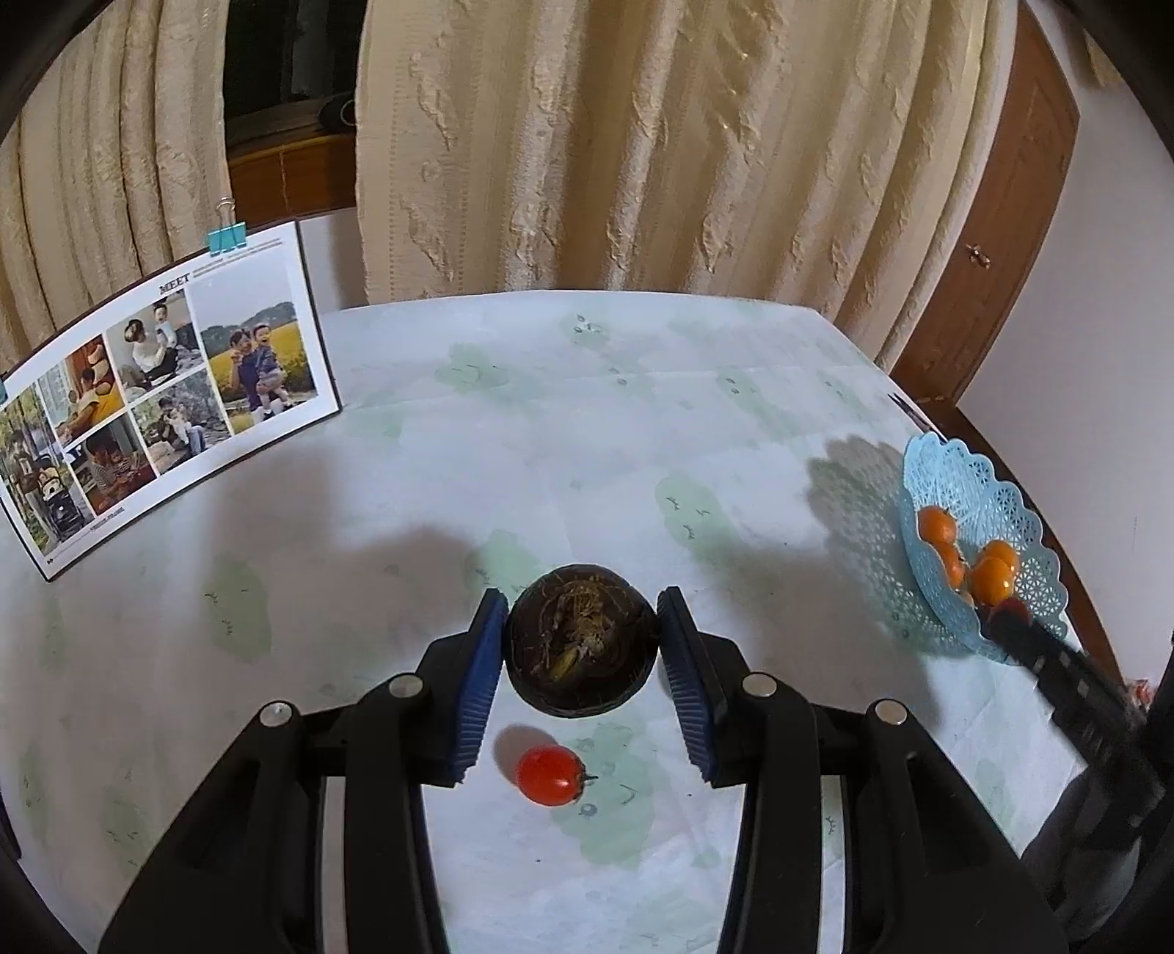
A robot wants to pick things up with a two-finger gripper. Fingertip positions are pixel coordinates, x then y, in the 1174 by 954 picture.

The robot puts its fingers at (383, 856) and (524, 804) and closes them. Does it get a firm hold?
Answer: No

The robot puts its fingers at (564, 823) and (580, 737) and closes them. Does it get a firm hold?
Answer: Yes

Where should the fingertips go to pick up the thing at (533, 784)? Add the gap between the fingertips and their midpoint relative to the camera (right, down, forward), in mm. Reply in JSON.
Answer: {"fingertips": [[513, 732], [587, 821]], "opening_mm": 51, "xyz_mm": [-14, 123, 160]}

